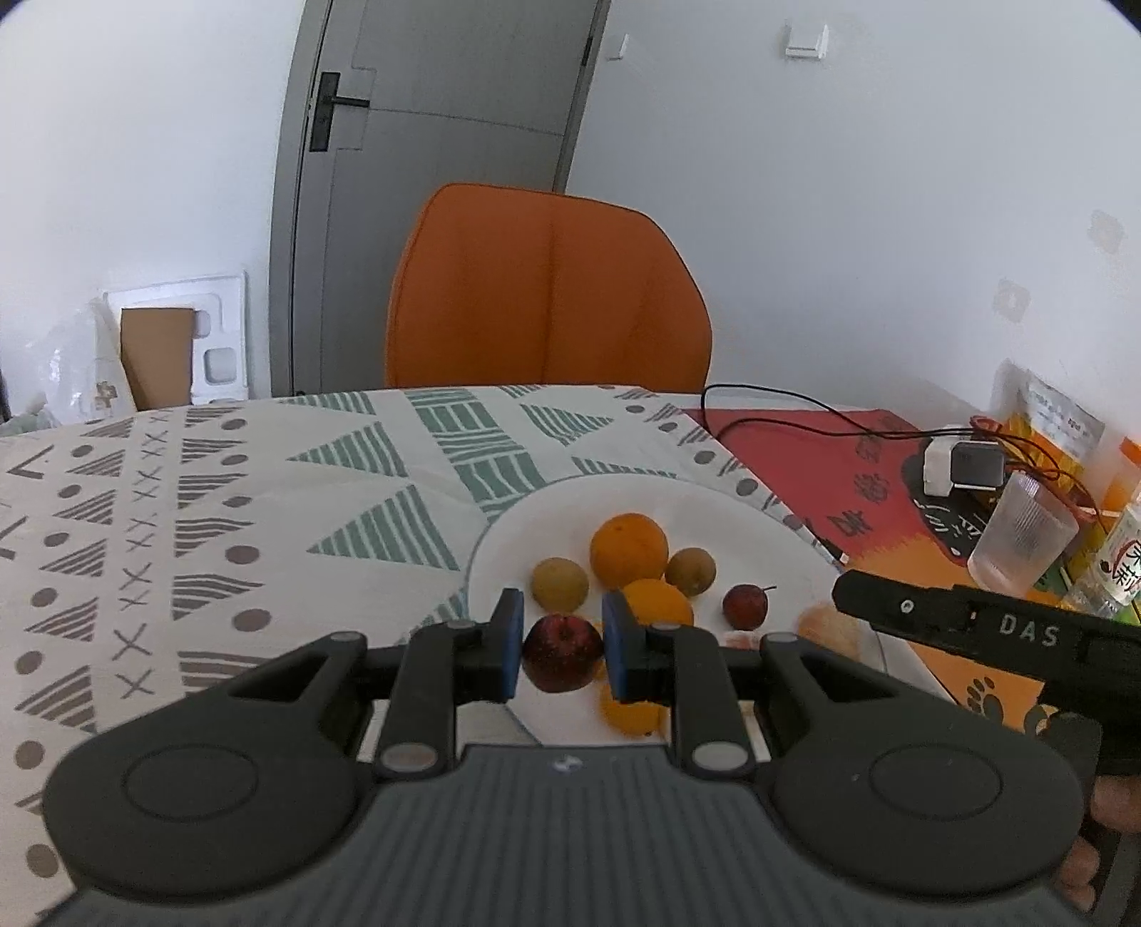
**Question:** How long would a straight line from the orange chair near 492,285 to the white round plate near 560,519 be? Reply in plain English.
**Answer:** distance from the orange chair near 492,285 to the white round plate near 560,519 is roughly 454mm

